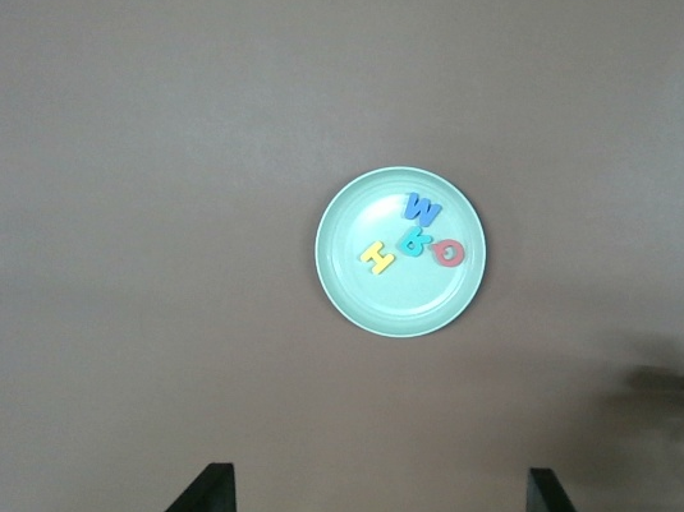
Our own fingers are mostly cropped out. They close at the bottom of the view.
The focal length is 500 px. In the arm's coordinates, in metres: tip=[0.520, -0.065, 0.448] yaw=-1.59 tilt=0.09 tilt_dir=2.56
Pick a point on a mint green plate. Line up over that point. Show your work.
Mint green plate: pixel (416, 296)
Spot straight below the gripper: (422, 295)
Offset right in the image ≈ -0.009 m
Offset up in the image ≈ -0.001 m
Image right, in the arm's axes = (cos(yaw), sin(yaw)) = (cos(-1.59), sin(-1.59)) = (-0.019, -1.000)
Image up, in the arm's axes = (-sin(yaw), cos(yaw)) = (1.000, -0.019)
Move = offset right · image right + offset up · image up = -0.009 · (-0.019, -1.000) + (-0.001) · (1.000, -0.019) = (-0.001, 0.009) m
Goal = tip + move = (0.520, -0.065) + (-0.001, 0.009) = (0.519, -0.056) m
Distance to move = √((-0.001)² + 0.009²) = 0.009 m
Lined up to begin with (within 0.02 m)? 0.009 < 0.02, so yes
